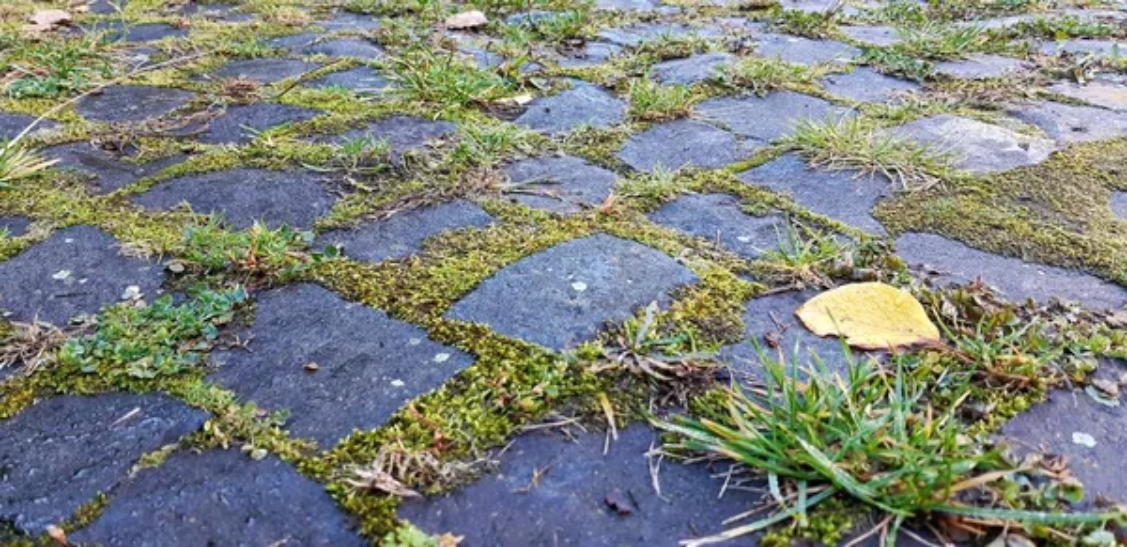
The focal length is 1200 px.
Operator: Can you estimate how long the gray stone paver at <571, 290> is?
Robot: 4.7 inches.
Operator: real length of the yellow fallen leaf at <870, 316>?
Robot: 2.6 inches.
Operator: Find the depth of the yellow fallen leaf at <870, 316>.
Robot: 22.2 inches.
